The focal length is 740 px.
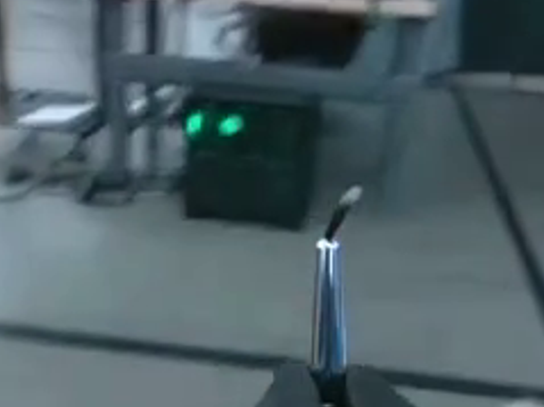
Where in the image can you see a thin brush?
(326,319)

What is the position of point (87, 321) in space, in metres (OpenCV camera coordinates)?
(-0.541, 0.348, 2.135)

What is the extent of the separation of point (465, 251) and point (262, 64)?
40.23 inches

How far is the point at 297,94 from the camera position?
2.748 metres

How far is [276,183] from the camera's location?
2.783 m

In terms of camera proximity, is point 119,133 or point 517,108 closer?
point 119,133

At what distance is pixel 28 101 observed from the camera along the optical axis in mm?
3692

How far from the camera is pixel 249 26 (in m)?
2.928

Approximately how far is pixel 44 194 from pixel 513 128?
101.97 inches

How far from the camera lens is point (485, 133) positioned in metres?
4.106

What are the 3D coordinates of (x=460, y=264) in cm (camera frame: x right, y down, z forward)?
(66.7, 22.1, 261.6)

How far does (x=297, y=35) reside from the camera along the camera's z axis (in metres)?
2.911

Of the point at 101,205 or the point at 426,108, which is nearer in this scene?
the point at 101,205

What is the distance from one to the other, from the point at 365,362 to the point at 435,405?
0.788 ft

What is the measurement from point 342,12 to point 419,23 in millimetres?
292

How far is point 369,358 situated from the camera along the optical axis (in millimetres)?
2051

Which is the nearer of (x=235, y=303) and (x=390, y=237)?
(x=235, y=303)

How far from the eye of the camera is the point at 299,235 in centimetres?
278.1
